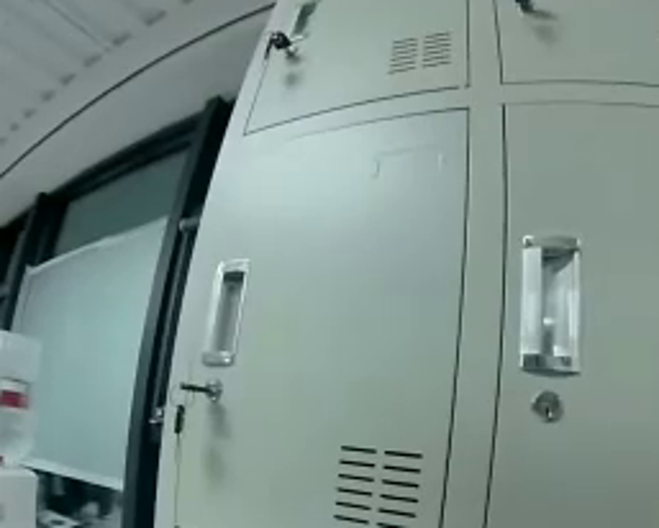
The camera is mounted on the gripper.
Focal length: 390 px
Distance (the shiny recessed handle near (x=552, y=306), the spot at pixel (x=480, y=490)):
0.140 meters
camera-to-shiny recessed handle near (x=552, y=306) distance:
0.252 meters
less depth (the pale grey metal lockers near (x=619, y=378) vs the spot at pixel (x=426, y=249)):
the pale grey metal lockers near (x=619, y=378)
camera depth of the spot at pixel (x=480, y=490):
0.212 meters
the spot at pixel (x=578, y=201)-to-spot at pixel (x=178, y=129) depth gap:
1.864 meters
lens-to-spot at pixel (x=447, y=226) distance:
0.316 meters
the spot at pixel (x=414, y=508) → the pale grey metal lockers near (x=619, y=378) length:
0.170 meters
